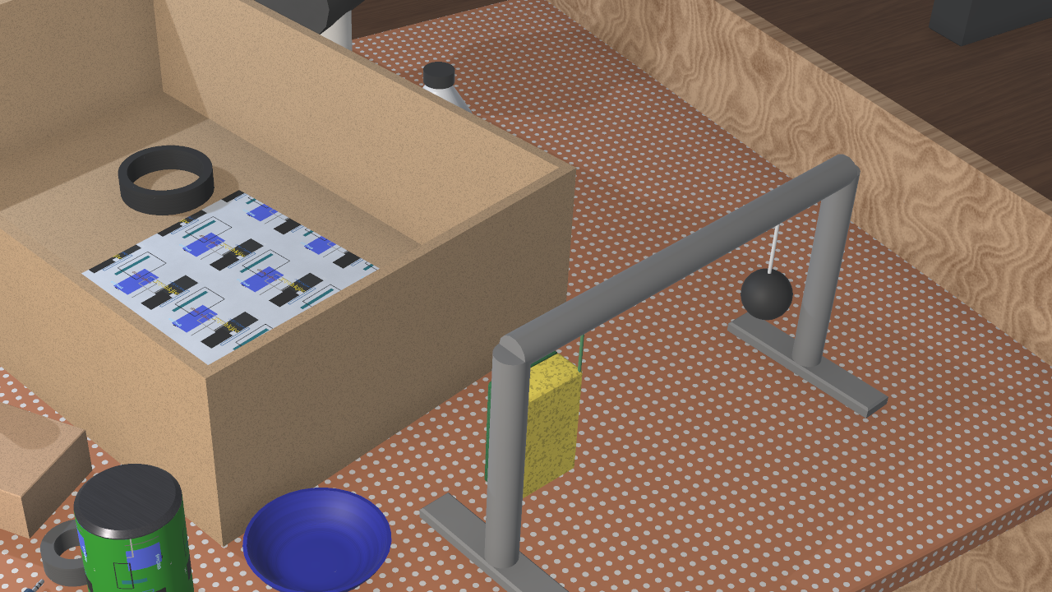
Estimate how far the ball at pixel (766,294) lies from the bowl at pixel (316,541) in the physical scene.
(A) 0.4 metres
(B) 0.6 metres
(A) 0.4 metres
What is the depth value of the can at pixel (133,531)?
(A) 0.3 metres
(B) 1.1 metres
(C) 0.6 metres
(B) 1.1 metres
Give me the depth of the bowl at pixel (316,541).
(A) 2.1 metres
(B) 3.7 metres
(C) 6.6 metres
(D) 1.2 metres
(D) 1.2 metres
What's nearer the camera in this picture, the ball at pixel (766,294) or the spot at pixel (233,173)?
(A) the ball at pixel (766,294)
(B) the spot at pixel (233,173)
(A) the ball at pixel (766,294)
